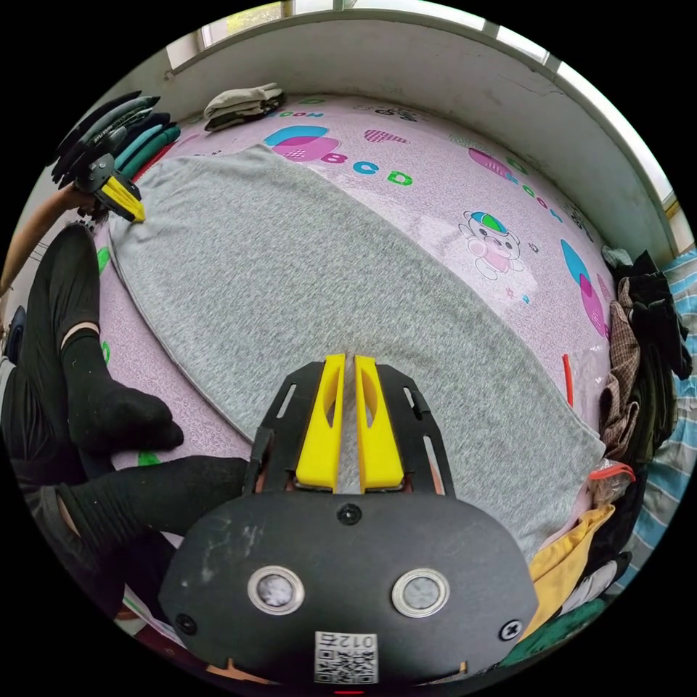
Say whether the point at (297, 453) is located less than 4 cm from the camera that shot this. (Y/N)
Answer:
N
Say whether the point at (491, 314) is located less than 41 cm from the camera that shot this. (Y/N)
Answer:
Y
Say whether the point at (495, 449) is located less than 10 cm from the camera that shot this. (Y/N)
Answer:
N
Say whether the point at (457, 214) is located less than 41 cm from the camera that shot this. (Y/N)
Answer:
Y
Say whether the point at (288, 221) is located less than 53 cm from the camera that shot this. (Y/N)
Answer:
Y
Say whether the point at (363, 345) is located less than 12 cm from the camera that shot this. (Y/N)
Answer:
N
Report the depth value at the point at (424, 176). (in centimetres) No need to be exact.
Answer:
around 27 cm
